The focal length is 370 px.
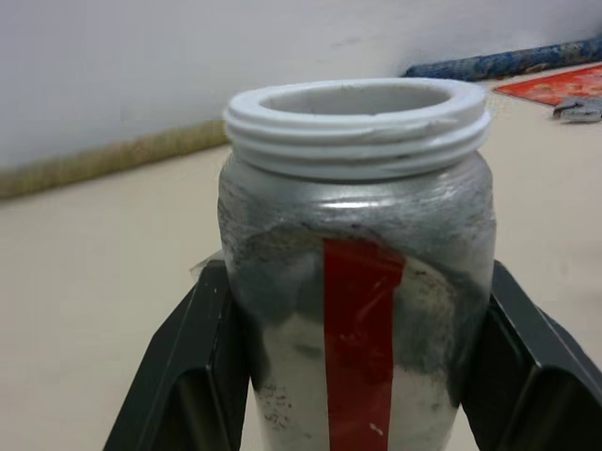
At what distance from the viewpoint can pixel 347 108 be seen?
0.08 meters

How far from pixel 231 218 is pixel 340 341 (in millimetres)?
28

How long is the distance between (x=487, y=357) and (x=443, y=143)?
0.04m

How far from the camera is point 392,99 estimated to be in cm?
7.7

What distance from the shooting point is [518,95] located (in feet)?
2.11

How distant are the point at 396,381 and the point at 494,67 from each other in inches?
34.46

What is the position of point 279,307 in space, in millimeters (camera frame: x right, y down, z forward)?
(-3, 14, 63)

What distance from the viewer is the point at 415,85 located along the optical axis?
75 millimetres

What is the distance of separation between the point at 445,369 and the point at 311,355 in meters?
0.02

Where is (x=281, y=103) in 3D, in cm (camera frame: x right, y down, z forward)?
(-0.4, -2.5, 7.6)

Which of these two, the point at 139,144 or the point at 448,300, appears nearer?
the point at 448,300

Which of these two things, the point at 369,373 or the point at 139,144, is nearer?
the point at 369,373

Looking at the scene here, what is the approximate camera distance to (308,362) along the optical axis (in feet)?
0.21

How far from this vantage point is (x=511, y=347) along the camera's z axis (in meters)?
0.06

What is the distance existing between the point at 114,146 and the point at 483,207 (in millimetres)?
589

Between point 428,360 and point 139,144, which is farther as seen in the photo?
point 139,144

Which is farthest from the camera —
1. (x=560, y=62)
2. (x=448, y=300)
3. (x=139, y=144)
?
(x=560, y=62)

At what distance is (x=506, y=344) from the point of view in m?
0.06

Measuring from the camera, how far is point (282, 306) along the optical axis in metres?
0.06

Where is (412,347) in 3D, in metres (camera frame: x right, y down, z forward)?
(0.019, 0.020, 0.062)

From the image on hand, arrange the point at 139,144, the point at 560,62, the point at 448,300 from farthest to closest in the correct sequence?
the point at 560,62, the point at 139,144, the point at 448,300

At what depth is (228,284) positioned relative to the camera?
0.242 feet
